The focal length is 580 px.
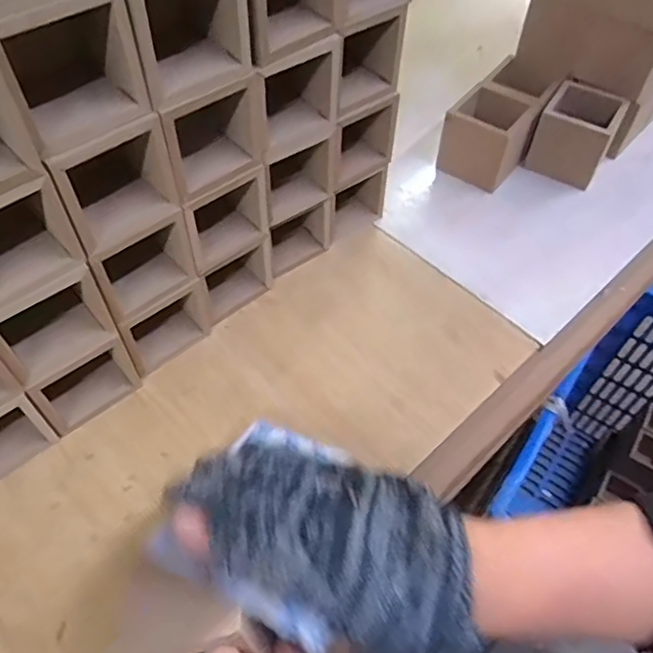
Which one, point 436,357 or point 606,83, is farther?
point 606,83

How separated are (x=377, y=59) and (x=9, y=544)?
0.394 metres

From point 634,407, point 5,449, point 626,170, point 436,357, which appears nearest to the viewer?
point 5,449

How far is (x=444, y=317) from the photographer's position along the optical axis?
443 mm

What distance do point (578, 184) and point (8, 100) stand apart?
468 mm

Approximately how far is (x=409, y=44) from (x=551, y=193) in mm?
319

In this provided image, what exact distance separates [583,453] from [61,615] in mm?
1061

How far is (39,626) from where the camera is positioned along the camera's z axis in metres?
0.316

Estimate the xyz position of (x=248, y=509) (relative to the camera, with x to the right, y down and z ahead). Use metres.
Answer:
(-0.036, 0.084, 0.263)

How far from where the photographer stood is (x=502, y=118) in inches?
20.47

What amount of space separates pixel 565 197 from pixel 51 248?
43.2cm

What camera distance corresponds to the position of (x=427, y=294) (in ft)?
1.497

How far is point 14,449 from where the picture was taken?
36.9 cm

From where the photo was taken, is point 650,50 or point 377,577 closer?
point 377,577

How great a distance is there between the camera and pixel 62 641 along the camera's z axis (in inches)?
12.25

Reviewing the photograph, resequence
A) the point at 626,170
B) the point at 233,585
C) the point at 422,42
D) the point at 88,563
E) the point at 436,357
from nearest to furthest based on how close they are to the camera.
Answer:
the point at 233,585 → the point at 88,563 → the point at 436,357 → the point at 626,170 → the point at 422,42

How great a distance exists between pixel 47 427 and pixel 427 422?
0.808ft

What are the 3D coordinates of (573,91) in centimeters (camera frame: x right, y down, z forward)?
(22.9, -21.7, 53.4)

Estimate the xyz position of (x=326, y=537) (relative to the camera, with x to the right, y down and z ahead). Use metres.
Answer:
(0.000, 0.093, 0.255)

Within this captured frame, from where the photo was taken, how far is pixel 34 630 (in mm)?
315

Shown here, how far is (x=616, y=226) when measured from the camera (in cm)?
51.4

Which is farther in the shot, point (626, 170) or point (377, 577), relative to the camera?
point (626, 170)

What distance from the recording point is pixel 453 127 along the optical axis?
51.0 centimetres
